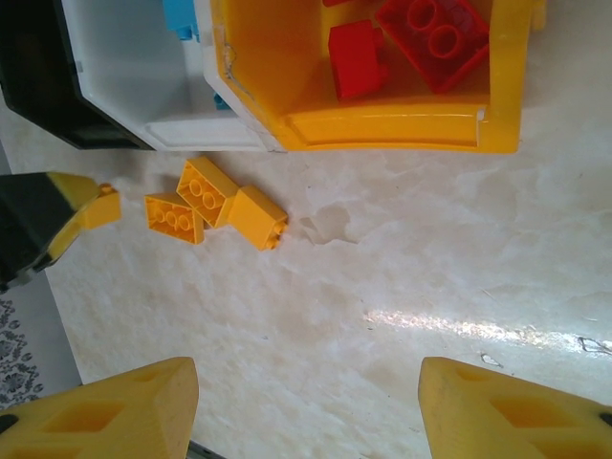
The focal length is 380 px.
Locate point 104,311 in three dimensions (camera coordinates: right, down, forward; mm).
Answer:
(-265, 102, 492)

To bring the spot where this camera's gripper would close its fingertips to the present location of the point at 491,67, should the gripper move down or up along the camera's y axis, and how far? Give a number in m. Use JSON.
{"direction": "up", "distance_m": 0.090}

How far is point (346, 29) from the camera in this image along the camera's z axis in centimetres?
17.6

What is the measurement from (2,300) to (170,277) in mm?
393

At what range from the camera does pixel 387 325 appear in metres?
0.255

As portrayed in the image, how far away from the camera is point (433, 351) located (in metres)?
0.241

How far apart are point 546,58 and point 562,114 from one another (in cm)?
2.6

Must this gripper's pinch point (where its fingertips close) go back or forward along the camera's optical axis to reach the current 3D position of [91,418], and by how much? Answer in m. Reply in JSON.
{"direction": "back", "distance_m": 0.023}

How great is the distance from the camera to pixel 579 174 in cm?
17.2

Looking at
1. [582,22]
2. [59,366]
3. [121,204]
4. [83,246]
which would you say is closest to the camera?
[582,22]

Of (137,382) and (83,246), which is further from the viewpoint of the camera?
(83,246)

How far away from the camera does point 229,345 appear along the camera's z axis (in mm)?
360

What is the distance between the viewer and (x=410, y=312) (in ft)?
0.793

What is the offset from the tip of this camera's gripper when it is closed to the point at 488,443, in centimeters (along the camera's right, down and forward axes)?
(2.9, -0.1, -3.2)

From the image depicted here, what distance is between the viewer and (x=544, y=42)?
0.165 m

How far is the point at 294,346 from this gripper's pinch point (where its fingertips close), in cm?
22.5

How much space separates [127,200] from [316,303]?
23.3 cm

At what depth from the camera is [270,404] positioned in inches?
13.84

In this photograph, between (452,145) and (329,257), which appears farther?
(329,257)

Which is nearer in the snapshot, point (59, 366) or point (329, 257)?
point (329, 257)

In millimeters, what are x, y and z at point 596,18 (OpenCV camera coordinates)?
(120, -89, 154)

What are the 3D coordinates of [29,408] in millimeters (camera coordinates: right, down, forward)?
(-49, 31, 66)

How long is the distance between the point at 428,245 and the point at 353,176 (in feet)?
0.204

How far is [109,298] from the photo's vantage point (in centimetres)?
47.5

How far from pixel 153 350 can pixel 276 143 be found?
34.8 centimetres

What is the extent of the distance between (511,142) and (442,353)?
143 mm

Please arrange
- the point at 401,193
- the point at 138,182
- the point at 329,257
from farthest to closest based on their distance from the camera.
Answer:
the point at 138,182
the point at 329,257
the point at 401,193
